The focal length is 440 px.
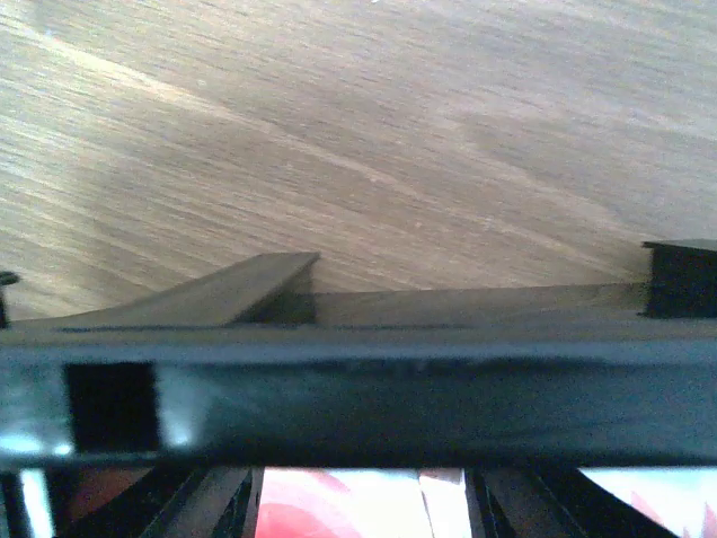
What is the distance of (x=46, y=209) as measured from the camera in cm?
10.8

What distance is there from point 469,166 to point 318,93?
40 millimetres

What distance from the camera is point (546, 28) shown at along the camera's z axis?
10.0 cm

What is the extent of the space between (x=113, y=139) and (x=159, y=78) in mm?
18

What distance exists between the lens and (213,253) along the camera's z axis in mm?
109

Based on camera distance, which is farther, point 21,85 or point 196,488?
point 21,85

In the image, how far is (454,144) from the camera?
0.104 metres

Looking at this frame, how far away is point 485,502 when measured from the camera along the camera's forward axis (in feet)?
0.264

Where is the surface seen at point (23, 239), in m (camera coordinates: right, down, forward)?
(-0.084, -0.007, 0.110)

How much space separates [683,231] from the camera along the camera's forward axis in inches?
4.17

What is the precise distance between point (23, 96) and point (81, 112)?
0.014 meters

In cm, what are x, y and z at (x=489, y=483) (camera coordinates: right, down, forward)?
(2.3, 3.7, 7.6)

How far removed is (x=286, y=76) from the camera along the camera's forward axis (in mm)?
103

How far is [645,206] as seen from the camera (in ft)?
0.345

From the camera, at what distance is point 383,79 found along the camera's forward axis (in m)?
0.103

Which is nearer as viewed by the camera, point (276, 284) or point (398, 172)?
point (276, 284)

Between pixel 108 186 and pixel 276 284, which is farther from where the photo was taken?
pixel 108 186

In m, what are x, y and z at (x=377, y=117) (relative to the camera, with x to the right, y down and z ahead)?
(0.004, -0.036, 0.104)

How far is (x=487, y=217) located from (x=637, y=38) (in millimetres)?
52

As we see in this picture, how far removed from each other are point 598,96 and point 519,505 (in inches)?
3.56

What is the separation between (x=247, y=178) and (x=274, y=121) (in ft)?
0.049
